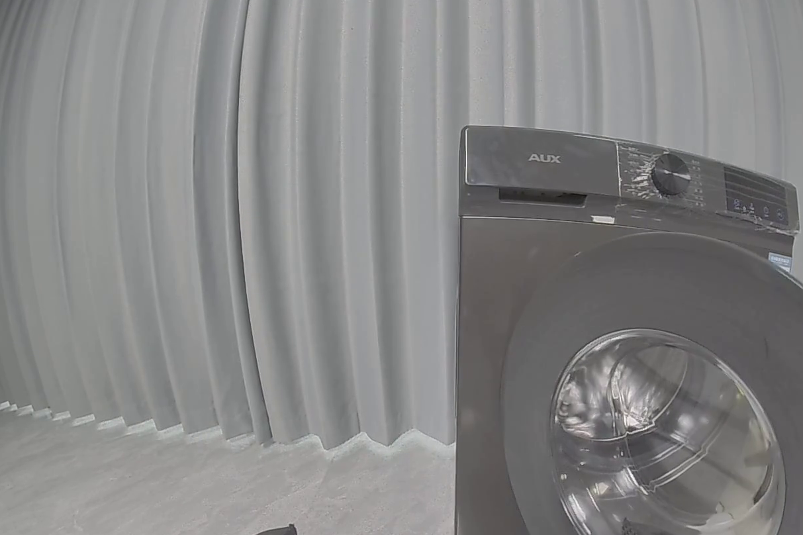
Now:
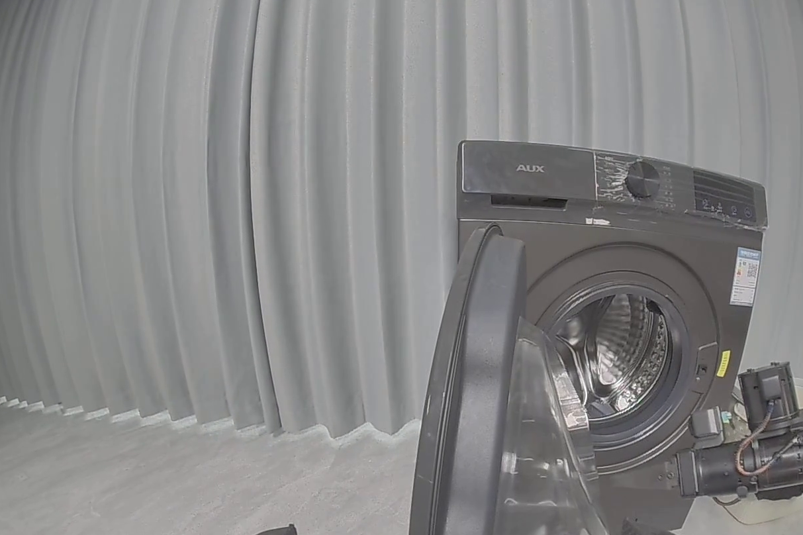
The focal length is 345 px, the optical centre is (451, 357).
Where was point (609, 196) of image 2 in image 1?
[633, 192]
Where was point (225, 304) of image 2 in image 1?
[212, 308]
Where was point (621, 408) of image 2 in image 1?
[634, 427]
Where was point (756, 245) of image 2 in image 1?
[787, 250]
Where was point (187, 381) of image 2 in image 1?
[174, 388]
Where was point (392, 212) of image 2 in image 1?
[388, 211]
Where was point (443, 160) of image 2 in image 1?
[444, 157]
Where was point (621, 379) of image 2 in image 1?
[635, 394]
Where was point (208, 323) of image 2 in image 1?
[195, 327]
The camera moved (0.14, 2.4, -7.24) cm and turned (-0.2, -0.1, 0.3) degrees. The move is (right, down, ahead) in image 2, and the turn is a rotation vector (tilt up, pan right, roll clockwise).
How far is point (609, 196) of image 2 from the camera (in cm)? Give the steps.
In image 1: (633, 192)
Lens distortion: too large to triangulate
Depth ≈ 48.7 cm
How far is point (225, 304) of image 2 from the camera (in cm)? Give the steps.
In image 1: (212, 308)
Lens distortion: too large to triangulate
Depth ≈ 104.2 cm
